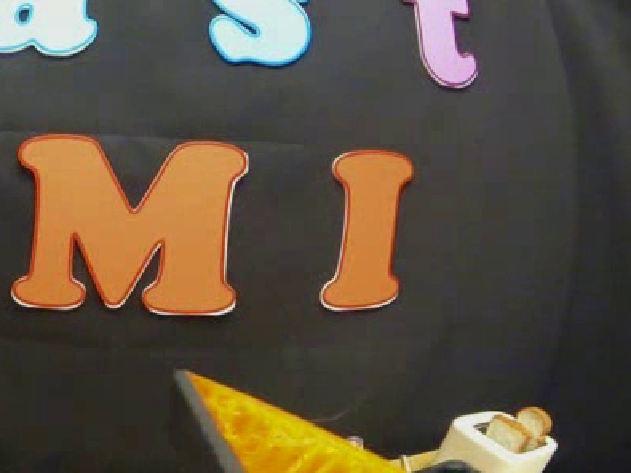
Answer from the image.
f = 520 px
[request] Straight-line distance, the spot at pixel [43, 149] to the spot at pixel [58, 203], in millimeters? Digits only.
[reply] 100
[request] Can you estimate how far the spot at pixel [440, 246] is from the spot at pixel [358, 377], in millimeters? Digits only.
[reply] 306
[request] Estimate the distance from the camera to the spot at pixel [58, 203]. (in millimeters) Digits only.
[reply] 702
